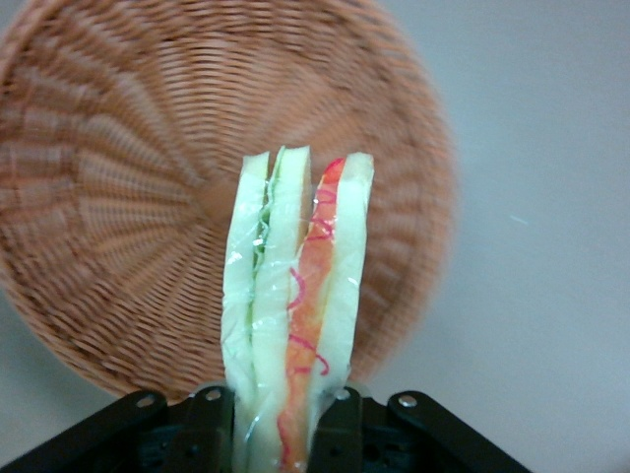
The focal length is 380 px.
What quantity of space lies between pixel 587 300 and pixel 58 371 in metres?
0.43

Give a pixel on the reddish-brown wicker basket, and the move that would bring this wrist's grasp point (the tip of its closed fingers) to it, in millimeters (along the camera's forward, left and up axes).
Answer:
(108, 217), offset (113, 140, 70)

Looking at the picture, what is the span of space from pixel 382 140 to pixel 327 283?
15.5 cm

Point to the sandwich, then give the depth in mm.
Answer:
(290, 296), 118 mm

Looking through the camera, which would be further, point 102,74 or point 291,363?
point 102,74

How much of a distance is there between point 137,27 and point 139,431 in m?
0.24

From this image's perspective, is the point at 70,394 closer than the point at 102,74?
No

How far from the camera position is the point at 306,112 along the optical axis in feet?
0.83

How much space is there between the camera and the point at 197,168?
26.8 centimetres

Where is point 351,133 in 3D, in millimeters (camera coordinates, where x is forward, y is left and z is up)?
(256, -23, 73)

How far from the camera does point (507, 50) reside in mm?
251

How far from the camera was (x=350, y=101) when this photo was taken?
0.25 meters

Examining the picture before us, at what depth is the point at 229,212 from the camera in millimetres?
273

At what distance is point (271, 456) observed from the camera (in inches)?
4.22

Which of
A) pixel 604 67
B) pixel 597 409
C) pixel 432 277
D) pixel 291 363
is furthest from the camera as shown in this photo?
pixel 597 409

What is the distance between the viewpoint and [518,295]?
287 millimetres

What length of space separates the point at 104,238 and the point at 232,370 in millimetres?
216

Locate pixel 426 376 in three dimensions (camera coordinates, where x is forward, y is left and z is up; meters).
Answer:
(0.305, -0.087, -0.108)

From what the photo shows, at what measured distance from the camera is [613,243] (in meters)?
0.28
